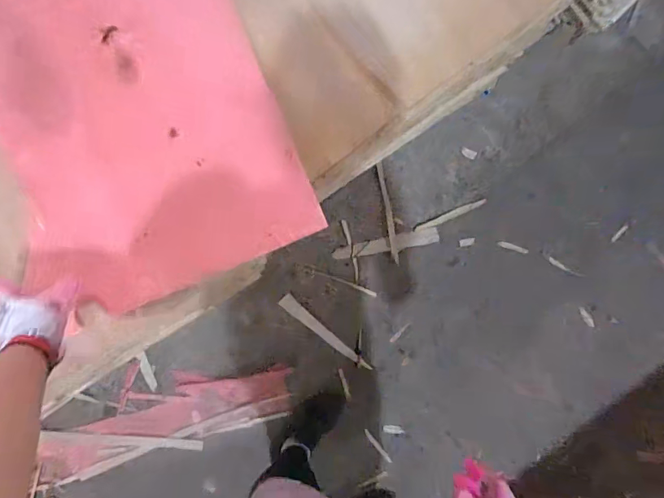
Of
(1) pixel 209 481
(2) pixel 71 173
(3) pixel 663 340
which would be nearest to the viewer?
(2) pixel 71 173

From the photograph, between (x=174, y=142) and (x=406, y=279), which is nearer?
(x=174, y=142)

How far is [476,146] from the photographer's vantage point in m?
1.42

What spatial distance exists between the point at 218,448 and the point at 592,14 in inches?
61.34

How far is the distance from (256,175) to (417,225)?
771 millimetres

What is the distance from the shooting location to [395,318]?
134.2 cm

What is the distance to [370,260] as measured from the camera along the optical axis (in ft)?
4.41

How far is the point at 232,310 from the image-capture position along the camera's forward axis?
1.29m

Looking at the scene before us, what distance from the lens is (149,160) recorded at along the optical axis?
71.0cm

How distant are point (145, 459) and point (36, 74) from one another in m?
1.10

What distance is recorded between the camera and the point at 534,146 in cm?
144.0

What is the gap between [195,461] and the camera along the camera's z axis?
4.192ft

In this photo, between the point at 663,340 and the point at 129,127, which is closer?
the point at 129,127

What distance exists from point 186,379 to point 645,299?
61.15 inches

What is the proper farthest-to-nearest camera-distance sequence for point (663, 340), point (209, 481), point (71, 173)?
1. point (663, 340)
2. point (209, 481)
3. point (71, 173)

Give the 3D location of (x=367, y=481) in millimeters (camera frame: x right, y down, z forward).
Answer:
(104, 699, 1251)

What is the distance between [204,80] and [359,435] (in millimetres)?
1068

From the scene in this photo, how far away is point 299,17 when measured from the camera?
0.77 m

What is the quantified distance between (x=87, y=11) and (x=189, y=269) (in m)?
0.46

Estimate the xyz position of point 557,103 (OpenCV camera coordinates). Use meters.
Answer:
(0.780, -0.504, 1.537)

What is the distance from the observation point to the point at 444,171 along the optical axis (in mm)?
1403

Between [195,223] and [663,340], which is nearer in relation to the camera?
[195,223]

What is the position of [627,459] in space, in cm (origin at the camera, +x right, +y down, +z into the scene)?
(87.2, 62.7, 126.9)
